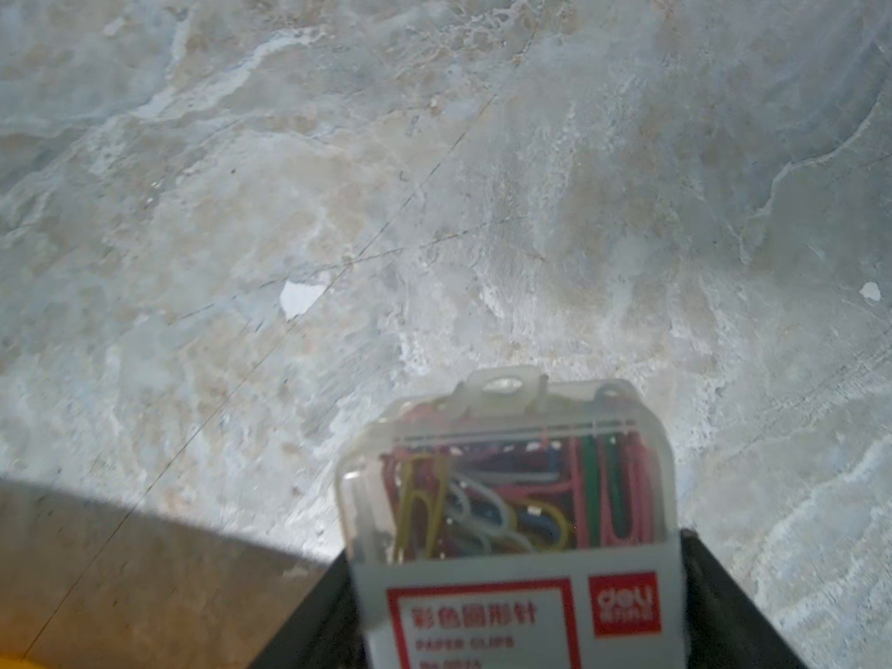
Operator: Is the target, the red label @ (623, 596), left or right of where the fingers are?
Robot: right
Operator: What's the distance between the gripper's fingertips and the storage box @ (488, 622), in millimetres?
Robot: 21 millimetres
